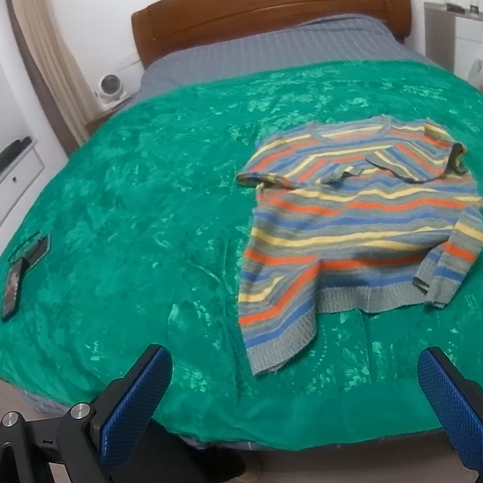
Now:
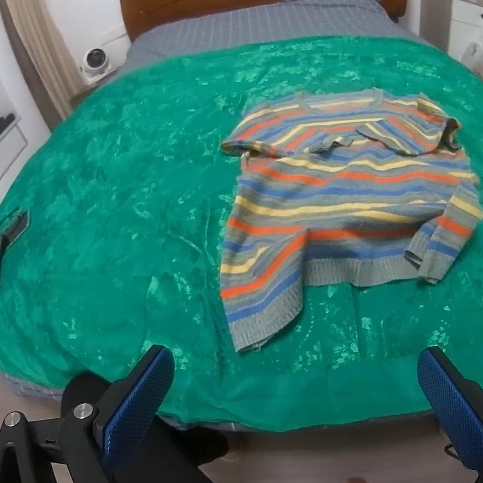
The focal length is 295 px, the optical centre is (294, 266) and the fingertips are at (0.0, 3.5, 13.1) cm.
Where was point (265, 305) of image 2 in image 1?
[281, 331]
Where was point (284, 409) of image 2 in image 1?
[299, 429]
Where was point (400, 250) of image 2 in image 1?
[408, 277]
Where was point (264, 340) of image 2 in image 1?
[280, 364]
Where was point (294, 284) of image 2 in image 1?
[308, 312]
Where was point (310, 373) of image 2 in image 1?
[324, 395]
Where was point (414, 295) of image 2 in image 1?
[422, 319]
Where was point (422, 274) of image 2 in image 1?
[429, 299]
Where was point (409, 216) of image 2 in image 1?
[416, 244]
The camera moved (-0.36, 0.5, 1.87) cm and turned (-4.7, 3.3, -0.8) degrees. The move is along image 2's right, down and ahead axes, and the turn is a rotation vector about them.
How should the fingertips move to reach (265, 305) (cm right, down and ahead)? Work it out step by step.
In image 1: (281, 331)
Lens distortion: small
With the camera's turn undone = (281, 331) rotated by (4.7, -3.3, 0.8) degrees = (263, 306)
Disparity in x = 263 - 265 = -2 px, too small to triangulate
Depth by eye ≈ 29.1 cm
Right of the camera = (x - centre x) × depth / focal length = (265 - 294) × 29.1 / 295 = -2.9 cm
Down from the camera = (y - centre y) × depth / focal length = (305 - 266) × 29.1 / 295 = 3.8 cm
From the fingertips = (right, down, depth) - fingertips = (-2.9, 3.8, 29.1) - (0.0, 3.5, 13.1) = (-2.9, 0.3, 16.0) cm
Between the fingers? no
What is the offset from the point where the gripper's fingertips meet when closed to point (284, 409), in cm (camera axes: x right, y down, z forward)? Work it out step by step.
In image 1: (299, 429)
Lens distortion: too large to triangulate
Depth by eye ≈ 26.8 cm
Right of the camera ≈ -1.1 cm
Down from the camera ≈ 14.2 cm
From the fingertips = (right, down, depth) - fingertips = (-1.1, 14.2, 26.8) - (0.0, 3.5, 13.1) = (-1.1, 10.7, 13.7) cm
Between the fingers? no
